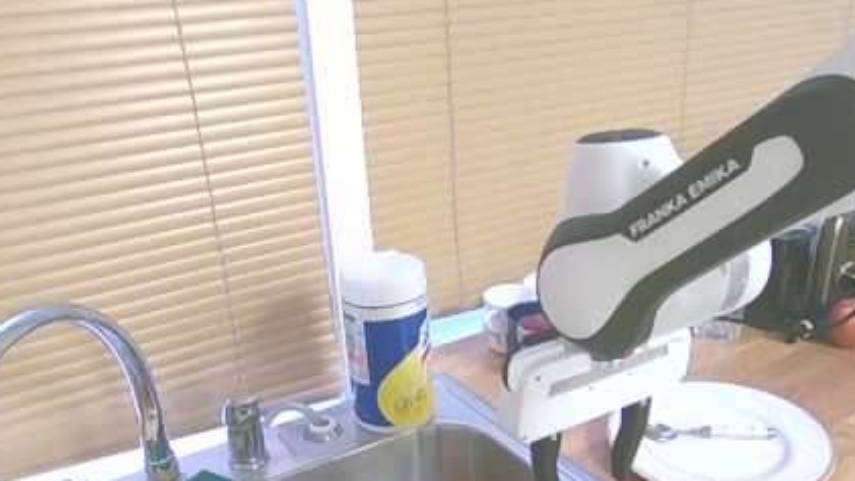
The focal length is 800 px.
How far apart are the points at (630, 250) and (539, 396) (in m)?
0.212
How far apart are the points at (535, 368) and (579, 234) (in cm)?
16.5
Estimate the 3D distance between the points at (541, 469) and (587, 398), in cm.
9.0
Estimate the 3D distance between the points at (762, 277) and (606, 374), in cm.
17.9
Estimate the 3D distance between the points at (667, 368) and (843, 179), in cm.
36.9
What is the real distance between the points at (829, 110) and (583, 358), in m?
0.328
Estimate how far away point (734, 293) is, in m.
0.567
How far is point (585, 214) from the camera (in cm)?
63.3
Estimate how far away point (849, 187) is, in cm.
40.7
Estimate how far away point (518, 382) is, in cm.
67.2
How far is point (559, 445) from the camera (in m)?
0.724
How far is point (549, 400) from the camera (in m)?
0.686
